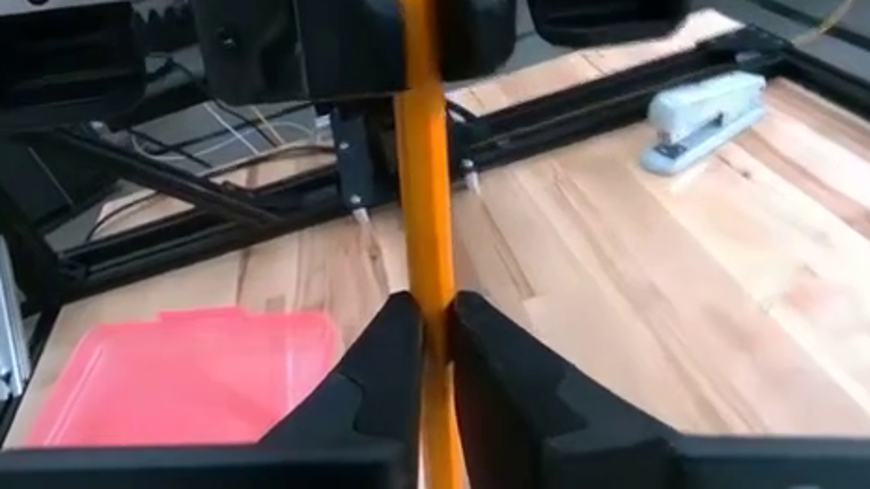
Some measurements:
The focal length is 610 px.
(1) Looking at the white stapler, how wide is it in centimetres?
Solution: 5.8
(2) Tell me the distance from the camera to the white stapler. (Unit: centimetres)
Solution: 49.9
